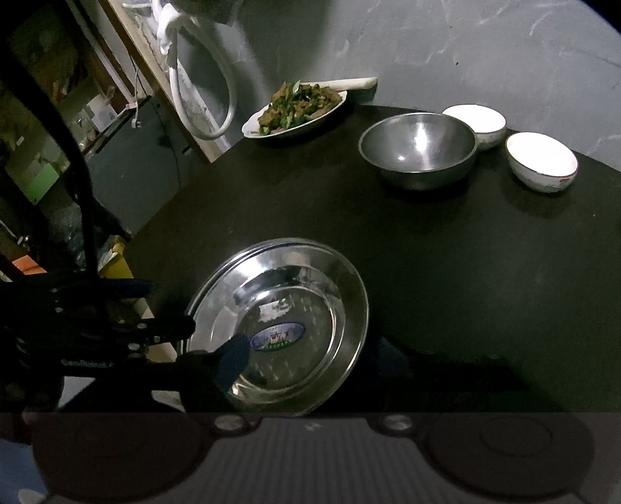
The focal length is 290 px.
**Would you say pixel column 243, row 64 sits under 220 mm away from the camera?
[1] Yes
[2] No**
2

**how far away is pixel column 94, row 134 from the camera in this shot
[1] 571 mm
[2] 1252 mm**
2

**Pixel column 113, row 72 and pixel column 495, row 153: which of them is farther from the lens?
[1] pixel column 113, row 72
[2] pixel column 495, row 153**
1

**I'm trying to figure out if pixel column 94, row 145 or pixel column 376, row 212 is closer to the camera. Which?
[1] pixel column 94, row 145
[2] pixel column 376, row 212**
2

